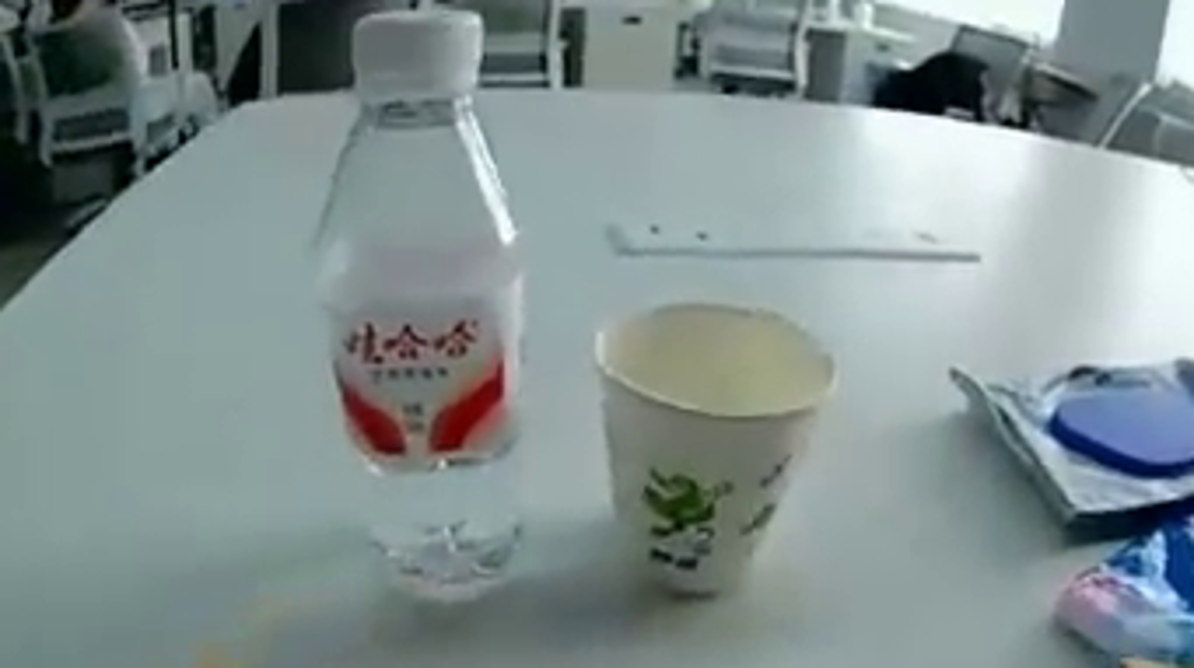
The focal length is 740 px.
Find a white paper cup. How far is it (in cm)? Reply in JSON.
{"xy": [684, 505], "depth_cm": 21.8}
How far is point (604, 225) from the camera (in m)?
0.533
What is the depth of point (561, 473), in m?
0.292
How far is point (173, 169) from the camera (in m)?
0.616
